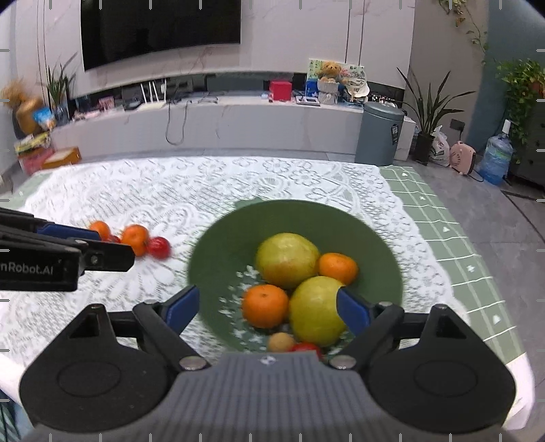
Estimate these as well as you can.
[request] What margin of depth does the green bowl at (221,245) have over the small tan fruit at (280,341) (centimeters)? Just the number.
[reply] 4.8
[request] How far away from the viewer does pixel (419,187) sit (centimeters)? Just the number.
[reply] 50.4
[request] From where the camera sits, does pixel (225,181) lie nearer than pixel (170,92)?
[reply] yes
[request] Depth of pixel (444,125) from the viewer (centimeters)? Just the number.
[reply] 162.0
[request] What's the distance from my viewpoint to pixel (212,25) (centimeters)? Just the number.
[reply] 118.5
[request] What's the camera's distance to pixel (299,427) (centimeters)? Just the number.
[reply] 3.4
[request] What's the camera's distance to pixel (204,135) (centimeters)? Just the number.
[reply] 152.3
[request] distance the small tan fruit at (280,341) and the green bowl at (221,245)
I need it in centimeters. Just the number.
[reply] 11.6
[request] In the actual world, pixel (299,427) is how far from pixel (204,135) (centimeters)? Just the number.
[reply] 167.0
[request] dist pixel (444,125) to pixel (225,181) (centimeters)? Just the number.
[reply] 206.7
